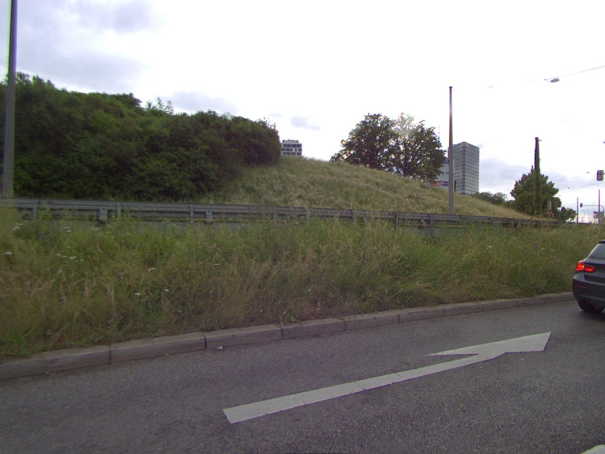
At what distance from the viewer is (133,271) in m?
5.48

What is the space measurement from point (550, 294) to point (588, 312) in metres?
1.51

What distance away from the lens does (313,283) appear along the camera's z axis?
6.03 m

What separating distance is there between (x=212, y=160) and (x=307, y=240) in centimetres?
2000

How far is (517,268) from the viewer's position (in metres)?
7.98

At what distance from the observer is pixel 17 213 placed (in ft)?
22.1

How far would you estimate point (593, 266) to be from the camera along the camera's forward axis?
5.98 meters

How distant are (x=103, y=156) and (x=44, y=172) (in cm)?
278

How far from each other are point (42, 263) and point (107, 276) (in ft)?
2.60

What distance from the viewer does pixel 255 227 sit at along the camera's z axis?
728 centimetres

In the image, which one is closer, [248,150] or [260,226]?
[260,226]

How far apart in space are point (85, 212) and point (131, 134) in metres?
16.7

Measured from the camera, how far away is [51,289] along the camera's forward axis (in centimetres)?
454

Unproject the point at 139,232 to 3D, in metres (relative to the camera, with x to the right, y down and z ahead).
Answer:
(-2.79, 0.09, 6.54)

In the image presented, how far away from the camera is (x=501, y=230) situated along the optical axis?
33.7 feet

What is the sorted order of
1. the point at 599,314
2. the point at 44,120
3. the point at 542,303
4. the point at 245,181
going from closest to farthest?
the point at 599,314 → the point at 542,303 → the point at 44,120 → the point at 245,181

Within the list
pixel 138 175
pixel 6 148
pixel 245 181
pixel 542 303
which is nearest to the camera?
pixel 542 303

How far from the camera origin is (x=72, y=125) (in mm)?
20386

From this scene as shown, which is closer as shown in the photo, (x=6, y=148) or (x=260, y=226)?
(x=260, y=226)

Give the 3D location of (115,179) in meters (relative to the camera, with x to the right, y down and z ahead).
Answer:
(-10.33, -2.55, 21.14)

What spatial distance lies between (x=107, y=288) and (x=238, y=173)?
25311 millimetres

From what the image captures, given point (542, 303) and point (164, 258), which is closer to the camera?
point (164, 258)

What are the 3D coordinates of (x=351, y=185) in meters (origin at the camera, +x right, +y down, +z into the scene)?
(4.27, -3.46, 32.31)
